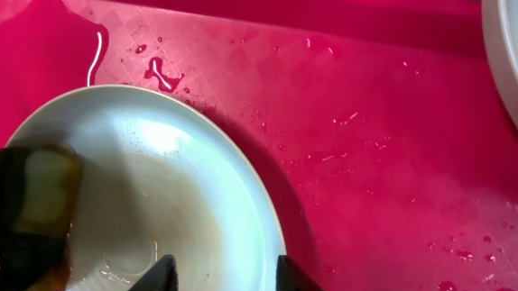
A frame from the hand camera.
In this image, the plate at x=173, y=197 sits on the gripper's left.
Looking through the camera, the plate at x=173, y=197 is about 163 mm away.
